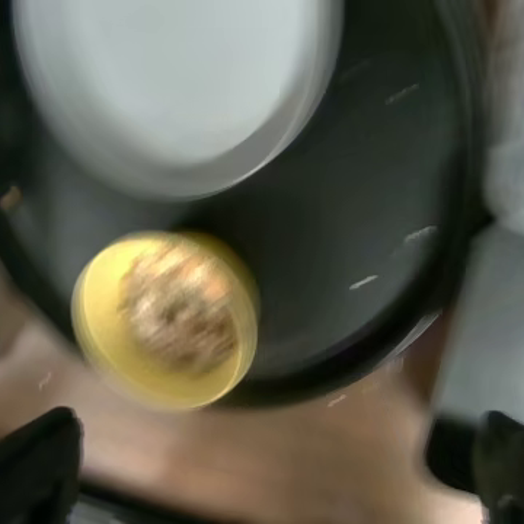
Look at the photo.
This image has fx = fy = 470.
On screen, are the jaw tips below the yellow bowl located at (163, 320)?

yes

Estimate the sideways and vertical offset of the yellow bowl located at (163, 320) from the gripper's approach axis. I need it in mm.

80 left and 105 down

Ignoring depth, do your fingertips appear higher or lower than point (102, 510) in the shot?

higher

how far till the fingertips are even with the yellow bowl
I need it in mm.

211

